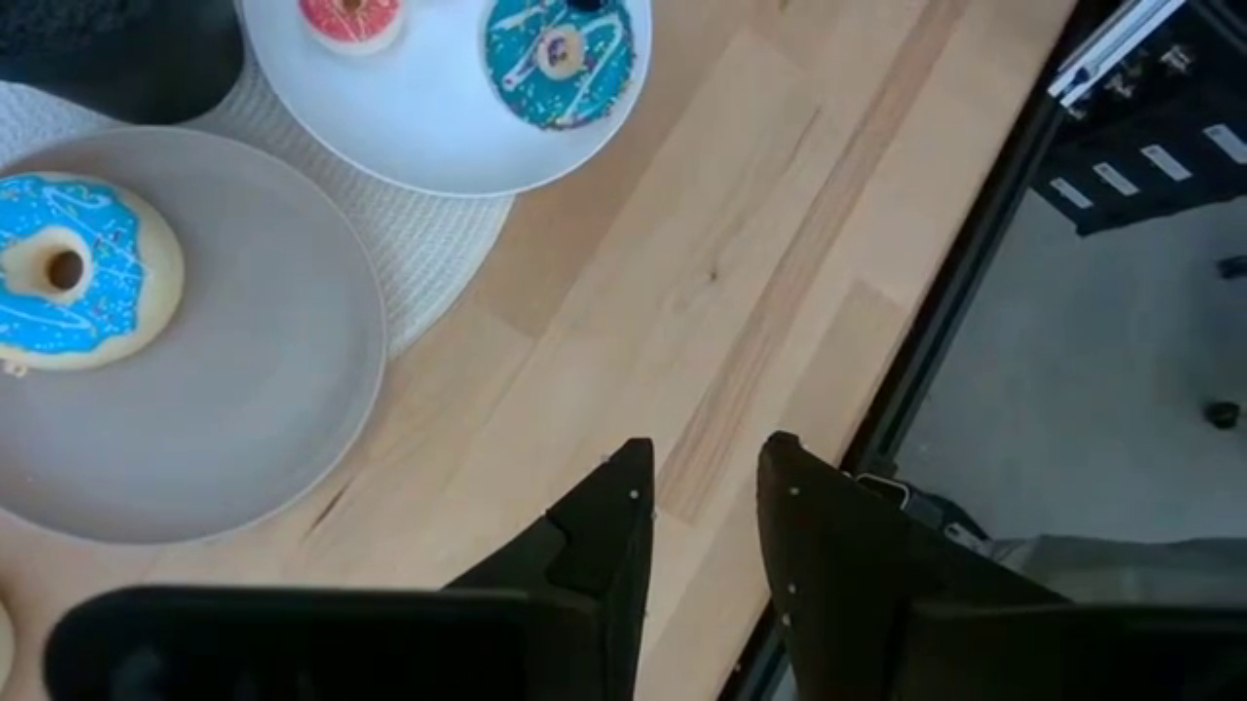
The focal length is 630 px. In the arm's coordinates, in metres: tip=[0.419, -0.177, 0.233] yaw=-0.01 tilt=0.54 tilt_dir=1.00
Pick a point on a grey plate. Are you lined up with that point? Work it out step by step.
Grey plate: at (256, 370)
Going straight down, the gripper lands at: (516, 436)
Offset right in the image ≈ -0.124 m
Offset up in the image ≈ 0.033 m
Image right, in the arm's axes = (cos(yaw), sin(yaw)) = (cos(-0.01), sin(-0.01)) = (1.000, -0.010)
Image up, in the arm's axes = (-sin(yaw), cos(yaw)) = (0.010, 1.000)
Move = offset right × image right + offset up × image up = -0.124 × (1.000, -0.010) + 0.033 × (0.010, 1.000) = (-0.124, 0.034) m
New position = tip + move = (0.419, -0.177) + (-0.124, 0.034) = (0.295, -0.143) m
Distance to move = √((-0.124)² + 0.034²) = 0.129 m
Lined up (within 0.02 m)? 0.129 ≥ 0.02, so no
